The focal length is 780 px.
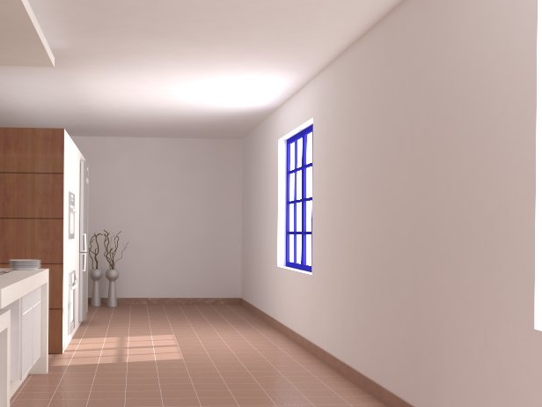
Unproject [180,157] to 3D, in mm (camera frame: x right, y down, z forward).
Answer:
(-1358, -694, 11698)

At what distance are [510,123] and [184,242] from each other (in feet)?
28.0

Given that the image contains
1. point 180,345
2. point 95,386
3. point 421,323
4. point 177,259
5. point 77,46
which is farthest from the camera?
point 177,259

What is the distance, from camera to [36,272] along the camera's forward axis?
5.32 meters

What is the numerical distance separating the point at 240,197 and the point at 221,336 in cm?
397

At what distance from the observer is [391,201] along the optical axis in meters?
5.02

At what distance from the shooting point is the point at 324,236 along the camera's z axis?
672 cm

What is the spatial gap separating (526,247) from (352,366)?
2.72 m

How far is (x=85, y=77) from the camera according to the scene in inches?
278

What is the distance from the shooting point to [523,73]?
3.39m

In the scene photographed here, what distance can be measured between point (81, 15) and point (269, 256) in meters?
4.85

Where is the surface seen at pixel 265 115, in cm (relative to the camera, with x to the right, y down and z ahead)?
(-8, -105, 950)

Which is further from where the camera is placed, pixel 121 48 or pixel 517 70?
pixel 121 48

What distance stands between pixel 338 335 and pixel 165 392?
161 cm

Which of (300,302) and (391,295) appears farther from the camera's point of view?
(300,302)

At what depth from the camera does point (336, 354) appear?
6258 mm

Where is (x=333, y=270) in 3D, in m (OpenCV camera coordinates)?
(0.50, 0.55, 6.41)

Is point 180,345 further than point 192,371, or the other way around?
point 180,345

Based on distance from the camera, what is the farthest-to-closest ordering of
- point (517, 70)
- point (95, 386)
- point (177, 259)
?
point (177, 259)
point (95, 386)
point (517, 70)

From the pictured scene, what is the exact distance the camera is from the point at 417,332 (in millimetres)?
4521

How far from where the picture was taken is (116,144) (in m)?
11.5

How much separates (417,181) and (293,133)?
387cm

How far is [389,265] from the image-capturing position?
503 centimetres
